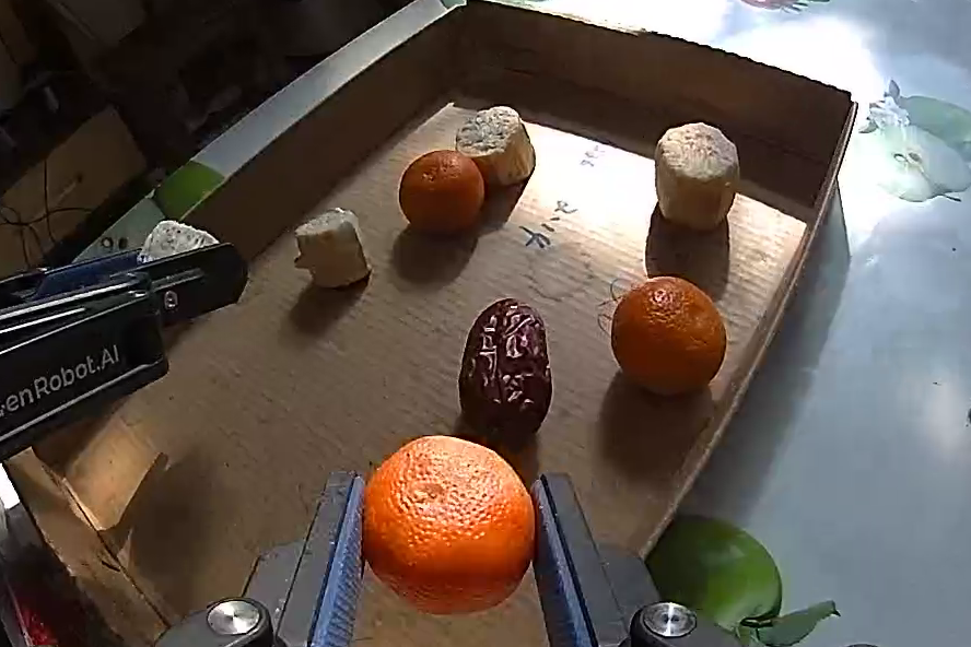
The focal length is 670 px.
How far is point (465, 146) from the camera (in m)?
0.269
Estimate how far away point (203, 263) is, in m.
0.192
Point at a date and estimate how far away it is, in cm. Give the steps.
Location: (503, 377)
Edge pixels: (505, 298), (505, 444)
Size in the image = 444 - 298 = 146 px
Actual size ≈ 4.4 cm
Depth = focal length · actual size / size in the image = 670 · 4.4 / 146 = 20.2 cm
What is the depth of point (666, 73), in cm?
27.3
